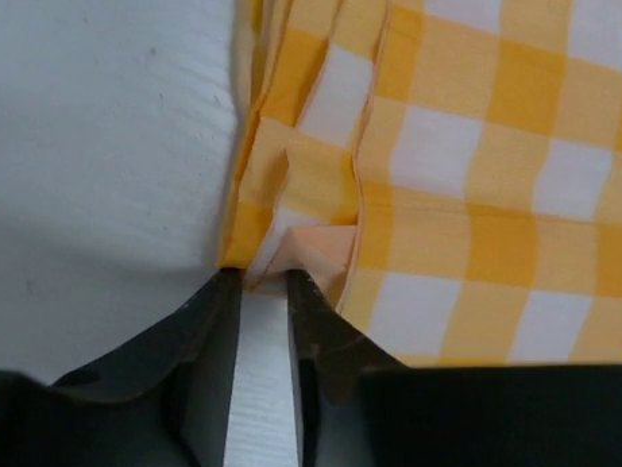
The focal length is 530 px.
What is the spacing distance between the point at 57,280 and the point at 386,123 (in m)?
0.10

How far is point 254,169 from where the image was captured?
0.476 feet

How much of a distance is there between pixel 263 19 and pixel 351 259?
0.230ft

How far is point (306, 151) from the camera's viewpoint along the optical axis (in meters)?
0.15

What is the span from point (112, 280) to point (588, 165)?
0.15 metres

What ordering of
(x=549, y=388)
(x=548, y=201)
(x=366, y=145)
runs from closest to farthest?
(x=549, y=388) < (x=366, y=145) < (x=548, y=201)

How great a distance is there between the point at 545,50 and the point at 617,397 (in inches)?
5.96

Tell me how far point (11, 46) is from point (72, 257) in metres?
0.05

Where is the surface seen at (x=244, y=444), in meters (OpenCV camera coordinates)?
(-0.021, 0.066, 0.165)

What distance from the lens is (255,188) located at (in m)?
0.15

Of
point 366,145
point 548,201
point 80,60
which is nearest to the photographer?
point 80,60

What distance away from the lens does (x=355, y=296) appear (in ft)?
0.51

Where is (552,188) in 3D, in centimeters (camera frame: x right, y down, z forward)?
(7.7, -1.5, 17.1)

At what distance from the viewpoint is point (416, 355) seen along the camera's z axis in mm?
168

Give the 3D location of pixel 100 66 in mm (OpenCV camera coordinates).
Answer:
(-54, -43, 131)

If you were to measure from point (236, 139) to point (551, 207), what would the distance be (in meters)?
0.10

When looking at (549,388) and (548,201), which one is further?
(548,201)

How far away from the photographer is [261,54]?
14.0 centimetres

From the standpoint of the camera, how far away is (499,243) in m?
0.17

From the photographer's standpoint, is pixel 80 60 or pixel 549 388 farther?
pixel 80 60

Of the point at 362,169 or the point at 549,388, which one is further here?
the point at 362,169

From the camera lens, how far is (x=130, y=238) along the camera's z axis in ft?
0.47

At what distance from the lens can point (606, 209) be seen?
17.9 centimetres
